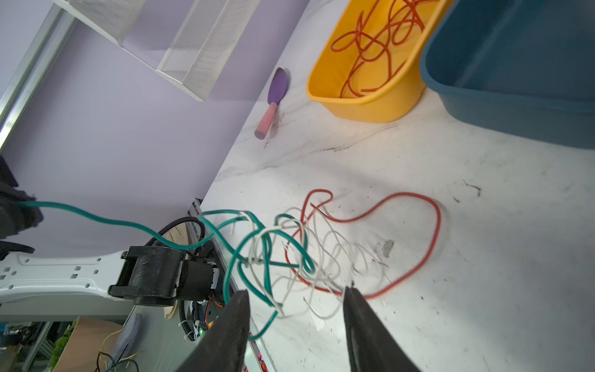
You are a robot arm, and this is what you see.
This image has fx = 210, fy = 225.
- Gripper stays still; the blue tray @ (507, 64) moves. Left or right in the image to align?
= left
- To place the blue tray @ (507, 64) at the pink handle, which direction across the image would it travel, left or right?
= left
- Seen in this image, does the gripper lie right or left of the yellow tray @ (387, 104)?
= left
- gripper needs to back off from the blue tray @ (507, 64) — up or down in the frame?
= down
- Does sliding the pink handle across to the blue tray @ (507, 64) bring it closer to the camera or take it farther from the camera?
= closer
- The yellow tray @ (387, 104) is fixed. To meet it, should the pink handle go farther from the camera or closer to the camera? Reply with one of those two words.
= closer
